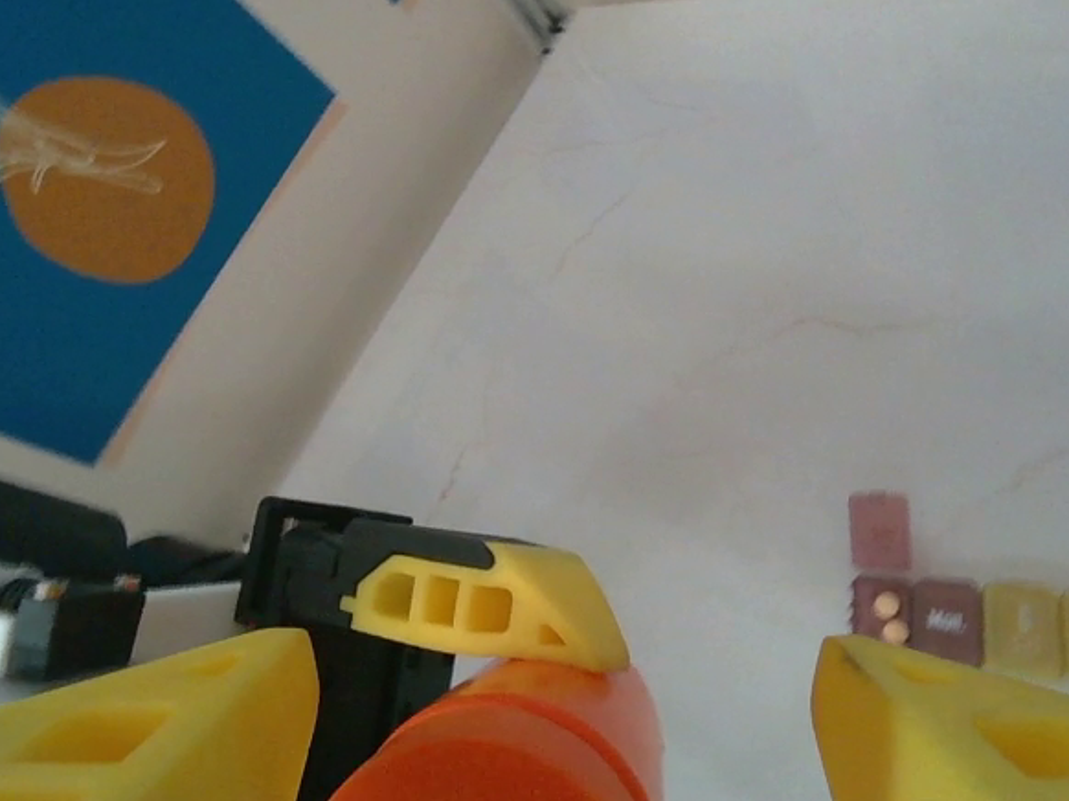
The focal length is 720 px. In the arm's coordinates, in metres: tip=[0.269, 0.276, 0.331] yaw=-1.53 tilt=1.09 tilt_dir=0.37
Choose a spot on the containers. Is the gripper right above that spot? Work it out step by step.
Containers: at (978, 621)
Where the gripper would land: (918, 782)
Offset right in the picture ~ 0.043 m
Offset up in the picture ~ 0.062 m
Picture right, in the arm's axes = (cos(yaw), sin(yaw)) = (cos(-1.53), sin(-1.53)) = (0.041, -0.999)
Picture up, in the arm's axes = (-sin(yaw), cos(yaw)) = (0.999, 0.041)
Move = offset right * picture right + offset up * picture up = 0.043 * (0.041, -0.999) + 0.062 * (0.999, 0.041) = (0.064, -0.040) m
Goal = tip + move = (0.269, 0.276) + (0.064, -0.040) = (0.333, 0.236) m
Length of the move = sqrt(0.064**2 + (-0.040)**2) = 0.075 m
Lined up (within 0.02 m)? 0.075 >= 0.02, so no
